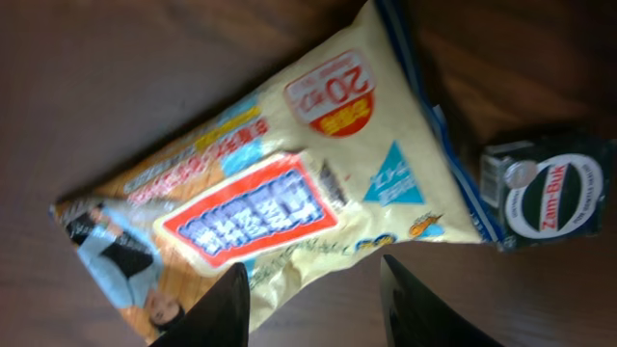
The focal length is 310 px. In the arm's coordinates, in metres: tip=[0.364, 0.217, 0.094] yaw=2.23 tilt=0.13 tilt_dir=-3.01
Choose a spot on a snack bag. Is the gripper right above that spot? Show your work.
Snack bag: pixel (309, 179)
Spot straight below the gripper: (298, 203)
Gap right in the image ≈ 0.006 m
Gap up in the image ≈ 0.013 m
Image right, in the arm's axes = (cos(yaw), sin(yaw)) = (cos(2.23), sin(2.23)) = (-0.612, 0.790)
Image up, in the arm's axes = (-sin(yaw), cos(yaw)) = (-0.790, -0.612)
Move = gap right × image right + gap up × image up = 0.006 × (-0.612, 0.790) + 0.013 × (-0.790, -0.612) = (-0.014, -0.003) m
Target = tip + move = (0.364, 0.217) + (-0.014, -0.003) = (0.350, 0.214) m
Length of the move = √((-0.014)² + (-0.003)²) = 0.014 m
Lined up (within 0.02 m)? 0.014 < 0.02, so yes
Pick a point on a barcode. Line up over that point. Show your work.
Barcode: pixel (489, 164)
Spot straight below the gripper: (298, 203)
Gap right in the image ≈ 0.113 m
Gap up in the image ≈ 0.011 m
Image right, in the arm's axes = (cos(yaw), sin(yaw)) = (cos(2.23), sin(2.23)) = (-0.612, 0.790)
Image up, in the arm's axes = (-sin(yaw), cos(yaw)) = (-0.790, -0.612)
Move = gap right × image right + gap up × image up = 0.113 × (-0.612, 0.790) + 0.011 × (-0.790, -0.612) = (-0.078, 0.083) m
Target = tip + move = (0.364, 0.217) + (-0.078, 0.083) = (0.286, 0.300) m
Length of the move = √((-0.078)² + 0.083²) = 0.114 m
Lined up before the move (within 0.02 m)? 0.114 ≥ 0.02, so no
